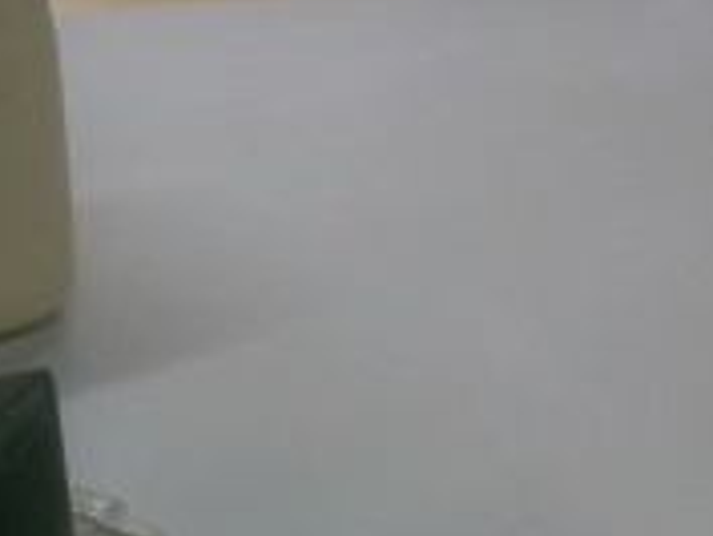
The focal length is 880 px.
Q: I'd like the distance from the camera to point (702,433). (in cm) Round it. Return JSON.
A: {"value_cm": 23}
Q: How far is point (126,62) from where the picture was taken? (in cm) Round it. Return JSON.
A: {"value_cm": 38}
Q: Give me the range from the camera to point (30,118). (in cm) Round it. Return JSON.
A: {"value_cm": 20}
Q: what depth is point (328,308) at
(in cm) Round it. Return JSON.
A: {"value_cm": 26}
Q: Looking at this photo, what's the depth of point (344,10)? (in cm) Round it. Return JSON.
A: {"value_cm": 47}
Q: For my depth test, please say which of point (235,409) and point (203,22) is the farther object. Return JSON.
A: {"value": "point (203,22)"}
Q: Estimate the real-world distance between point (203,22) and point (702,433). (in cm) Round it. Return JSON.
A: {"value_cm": 30}
